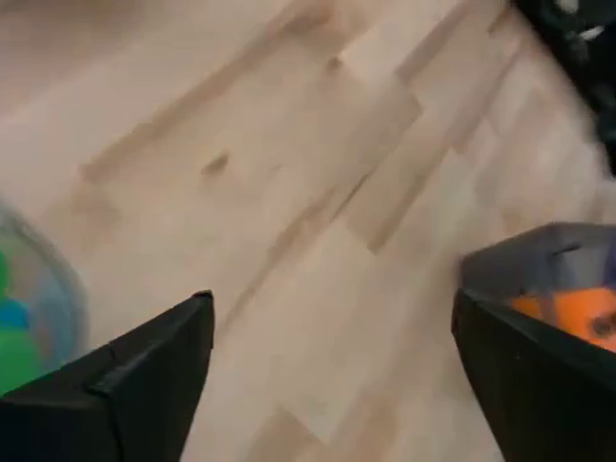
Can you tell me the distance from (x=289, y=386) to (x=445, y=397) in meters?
0.133

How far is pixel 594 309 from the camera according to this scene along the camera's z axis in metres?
0.289

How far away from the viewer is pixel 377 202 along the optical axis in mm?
325

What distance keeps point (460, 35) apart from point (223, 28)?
27.2 cm

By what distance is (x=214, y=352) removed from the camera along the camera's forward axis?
0.235 metres

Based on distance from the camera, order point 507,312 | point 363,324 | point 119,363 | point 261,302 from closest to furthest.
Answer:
point 119,363, point 507,312, point 261,302, point 363,324

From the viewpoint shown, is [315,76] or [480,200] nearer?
[315,76]

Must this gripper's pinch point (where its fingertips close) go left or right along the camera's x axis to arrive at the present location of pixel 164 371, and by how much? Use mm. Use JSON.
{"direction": "left", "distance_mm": 34}

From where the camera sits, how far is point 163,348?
0.246 ft

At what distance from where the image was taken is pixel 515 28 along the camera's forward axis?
0.503 meters

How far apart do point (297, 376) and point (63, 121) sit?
199mm

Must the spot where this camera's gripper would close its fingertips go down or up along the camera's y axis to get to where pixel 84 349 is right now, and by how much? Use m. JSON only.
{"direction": "down", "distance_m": 0.039}

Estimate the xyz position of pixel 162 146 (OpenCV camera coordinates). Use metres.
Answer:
(-0.088, -0.051, 0.249)

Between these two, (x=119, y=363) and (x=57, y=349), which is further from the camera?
(x=57, y=349)

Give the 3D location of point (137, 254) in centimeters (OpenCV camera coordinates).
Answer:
(-9.4, 1.3, 22.7)

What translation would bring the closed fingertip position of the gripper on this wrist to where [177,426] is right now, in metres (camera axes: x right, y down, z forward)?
(-0.034, 0.019, -0.028)

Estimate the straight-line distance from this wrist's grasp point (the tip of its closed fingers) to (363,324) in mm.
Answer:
189

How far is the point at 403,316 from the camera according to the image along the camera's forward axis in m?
0.310

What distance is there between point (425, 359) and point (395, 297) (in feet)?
0.171

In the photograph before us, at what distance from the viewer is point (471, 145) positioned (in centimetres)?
40.4

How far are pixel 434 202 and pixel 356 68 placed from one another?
130mm

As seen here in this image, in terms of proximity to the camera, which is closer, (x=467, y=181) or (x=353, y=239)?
(x=353, y=239)

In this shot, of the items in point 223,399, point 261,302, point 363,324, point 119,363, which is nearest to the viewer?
point 119,363

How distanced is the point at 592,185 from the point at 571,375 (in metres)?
0.538

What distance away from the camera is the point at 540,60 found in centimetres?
51.5

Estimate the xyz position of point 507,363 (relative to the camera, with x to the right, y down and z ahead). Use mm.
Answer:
(40, 27, 84)

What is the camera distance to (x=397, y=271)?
317mm
